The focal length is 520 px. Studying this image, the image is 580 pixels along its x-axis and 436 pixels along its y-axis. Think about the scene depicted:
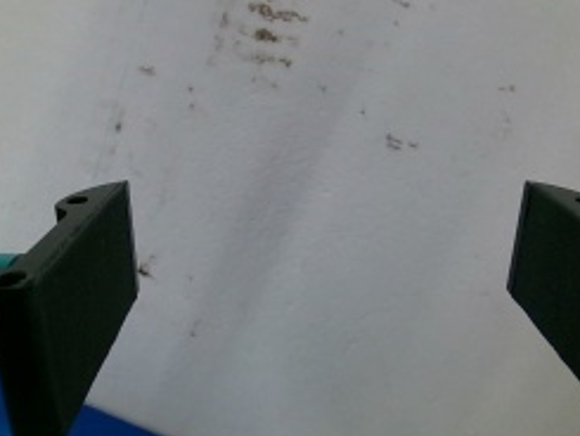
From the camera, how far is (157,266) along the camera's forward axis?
0.27 m

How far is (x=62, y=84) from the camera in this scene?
25.2cm

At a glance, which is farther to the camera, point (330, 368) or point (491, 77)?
point (330, 368)

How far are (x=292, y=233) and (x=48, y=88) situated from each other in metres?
0.14

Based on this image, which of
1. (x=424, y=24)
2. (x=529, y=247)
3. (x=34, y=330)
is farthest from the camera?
(x=424, y=24)

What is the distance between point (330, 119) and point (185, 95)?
0.07 metres

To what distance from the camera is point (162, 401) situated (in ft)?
0.94

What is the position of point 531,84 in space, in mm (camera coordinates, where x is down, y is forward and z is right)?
(-63, 242, 114)

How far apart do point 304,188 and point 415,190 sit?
0.181 ft

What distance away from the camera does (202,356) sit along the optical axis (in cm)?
28.1

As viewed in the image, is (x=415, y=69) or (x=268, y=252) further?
(x=268, y=252)

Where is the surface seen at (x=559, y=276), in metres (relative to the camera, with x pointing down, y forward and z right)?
(0.010, 0.093, 0.048)

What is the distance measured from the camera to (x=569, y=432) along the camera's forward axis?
281 mm

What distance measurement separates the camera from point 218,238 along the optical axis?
266mm

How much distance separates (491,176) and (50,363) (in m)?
0.23

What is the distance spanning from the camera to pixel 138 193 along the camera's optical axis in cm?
26.2

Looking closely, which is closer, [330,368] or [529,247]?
[529,247]

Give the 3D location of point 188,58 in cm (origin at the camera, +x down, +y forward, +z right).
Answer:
(-7.8, 24.7, -5.0)

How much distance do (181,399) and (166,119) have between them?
0.502 feet

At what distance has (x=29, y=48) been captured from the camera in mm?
249

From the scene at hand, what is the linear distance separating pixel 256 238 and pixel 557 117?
0.16m

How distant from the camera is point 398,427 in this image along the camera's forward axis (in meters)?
0.28

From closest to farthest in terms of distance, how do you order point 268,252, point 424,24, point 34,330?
point 34,330 → point 424,24 → point 268,252
